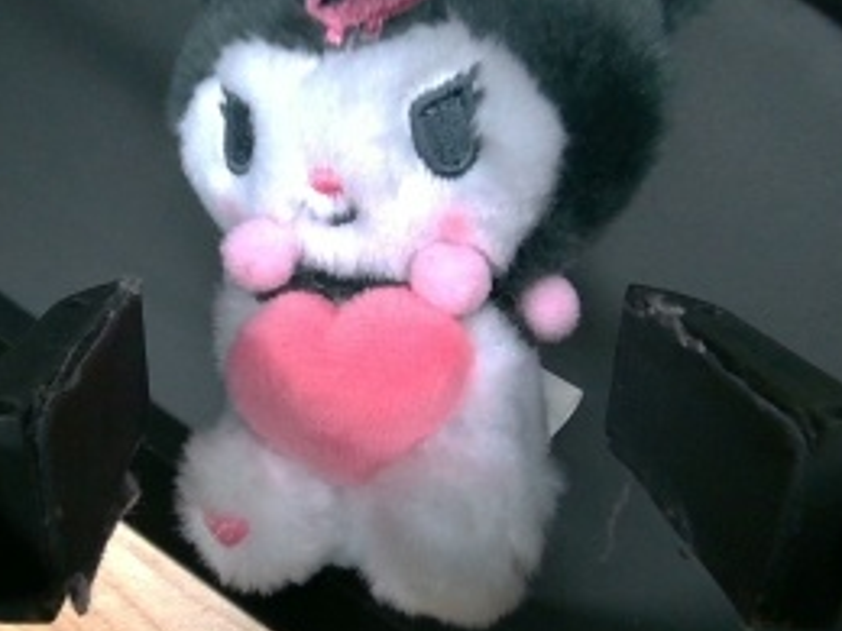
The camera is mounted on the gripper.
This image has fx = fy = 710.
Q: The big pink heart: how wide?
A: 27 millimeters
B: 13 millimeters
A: A
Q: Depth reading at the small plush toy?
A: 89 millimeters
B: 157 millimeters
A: A
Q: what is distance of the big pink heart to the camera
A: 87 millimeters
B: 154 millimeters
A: A
